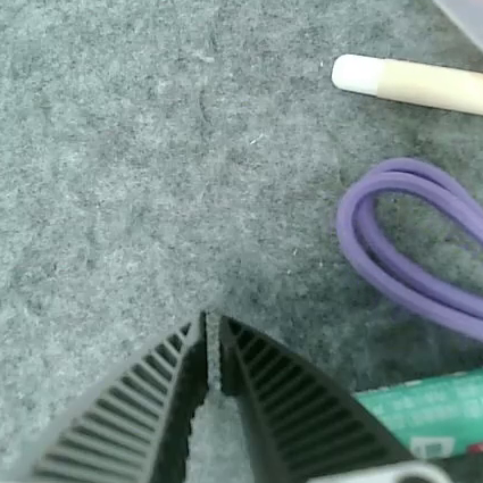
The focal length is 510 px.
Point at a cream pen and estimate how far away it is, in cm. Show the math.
Pixel: (440, 88)
Endpoints: (443, 108), (450, 68)
Size in pixels = sqrt((450 - 443)^2 + (108 - 68)^2) = 41 px
Real size: about 1.3 cm
Depth = focal length * real size / size in pixels = 510 * 1.3 / 41 = 16.2 cm
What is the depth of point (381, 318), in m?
0.152
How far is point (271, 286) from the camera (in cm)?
15.9
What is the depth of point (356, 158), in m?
0.166
